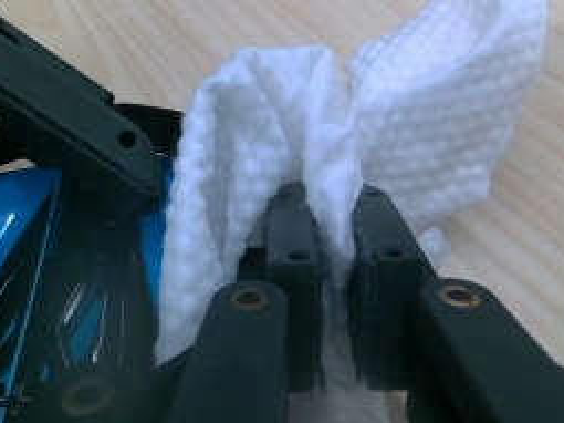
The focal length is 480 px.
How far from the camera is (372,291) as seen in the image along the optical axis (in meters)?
0.07

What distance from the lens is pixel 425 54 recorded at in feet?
0.32

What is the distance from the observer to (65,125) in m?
0.08

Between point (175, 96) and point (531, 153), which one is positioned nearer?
point (531, 153)

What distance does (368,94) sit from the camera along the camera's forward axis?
9.2 cm

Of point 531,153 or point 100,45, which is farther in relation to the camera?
point 100,45

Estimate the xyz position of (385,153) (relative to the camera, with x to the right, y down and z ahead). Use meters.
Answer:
(0.020, -0.011, 0.091)

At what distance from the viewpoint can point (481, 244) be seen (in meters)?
0.11

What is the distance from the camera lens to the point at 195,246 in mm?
75

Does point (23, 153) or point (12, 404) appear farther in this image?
point (23, 153)

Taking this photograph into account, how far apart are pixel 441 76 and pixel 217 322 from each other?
60 mm

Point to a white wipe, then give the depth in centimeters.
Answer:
[388,96], 8.9 centimeters

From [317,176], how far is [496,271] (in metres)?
0.05

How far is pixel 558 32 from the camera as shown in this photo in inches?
5.39

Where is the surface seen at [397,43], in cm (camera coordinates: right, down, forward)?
(2.4, -3.5, 9.9)

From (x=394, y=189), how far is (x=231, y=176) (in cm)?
3.3

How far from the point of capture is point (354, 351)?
75 mm
